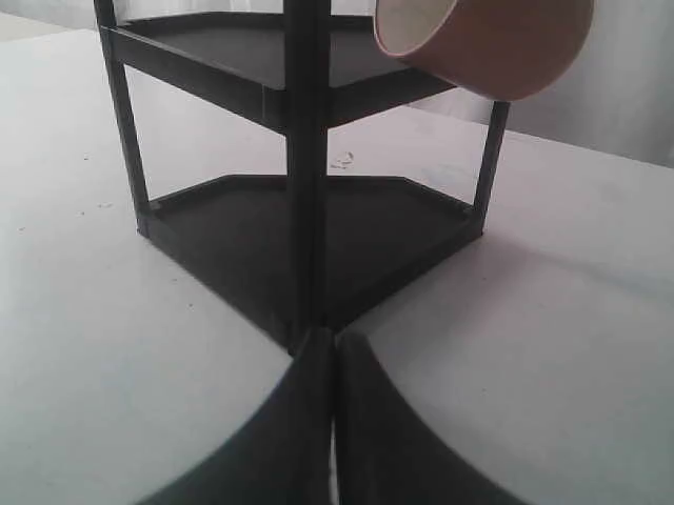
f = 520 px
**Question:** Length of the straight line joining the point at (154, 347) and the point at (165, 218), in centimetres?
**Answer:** around 16.2cm

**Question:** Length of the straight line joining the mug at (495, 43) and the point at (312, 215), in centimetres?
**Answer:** around 13.3cm

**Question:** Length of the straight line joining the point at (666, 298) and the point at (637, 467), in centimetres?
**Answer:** around 18.1cm

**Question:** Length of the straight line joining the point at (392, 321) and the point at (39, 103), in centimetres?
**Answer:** around 71.7cm

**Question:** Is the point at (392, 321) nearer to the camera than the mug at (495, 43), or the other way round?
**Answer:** the mug at (495, 43)

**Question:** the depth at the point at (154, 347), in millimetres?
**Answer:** around 366mm

